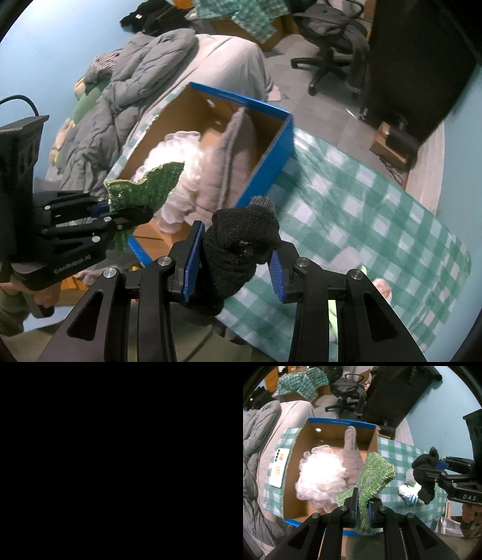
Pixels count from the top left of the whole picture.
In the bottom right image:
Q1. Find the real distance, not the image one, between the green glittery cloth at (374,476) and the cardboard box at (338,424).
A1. around 0.23 m

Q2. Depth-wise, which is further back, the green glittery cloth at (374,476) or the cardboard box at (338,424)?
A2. the cardboard box

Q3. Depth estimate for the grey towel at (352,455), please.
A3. around 0.24 m

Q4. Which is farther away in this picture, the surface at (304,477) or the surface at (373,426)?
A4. the surface at (373,426)

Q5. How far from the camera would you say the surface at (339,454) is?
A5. around 0.24 m

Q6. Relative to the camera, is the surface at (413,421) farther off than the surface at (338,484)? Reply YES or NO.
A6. YES

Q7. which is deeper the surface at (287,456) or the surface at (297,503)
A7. the surface at (287,456)

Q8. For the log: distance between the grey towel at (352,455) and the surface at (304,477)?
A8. around 0.13 m

